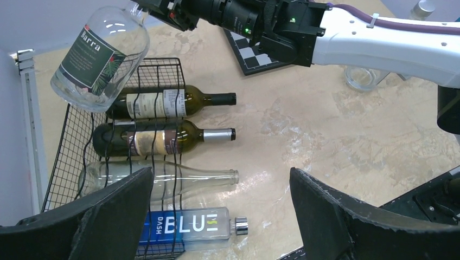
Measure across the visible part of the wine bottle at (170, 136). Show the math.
Physical size ≈ 29.2 cm
Edges: (92, 140), (235, 133)
Apparent size = √((235 − 92)² + (140 − 133)²) = 143 px
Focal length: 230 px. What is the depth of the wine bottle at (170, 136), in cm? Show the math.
Distance = focal length × physical size ÷ apparent size = 230 × 29.2 ÷ 143 = 47.0 cm
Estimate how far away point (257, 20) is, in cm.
31.4
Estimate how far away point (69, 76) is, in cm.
34.5
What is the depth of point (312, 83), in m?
0.648
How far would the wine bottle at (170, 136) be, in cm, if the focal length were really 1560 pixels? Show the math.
Distance = focal length × physical size ÷ apparent size = 1560 × 29.2 ÷ 143 = 318.5 cm
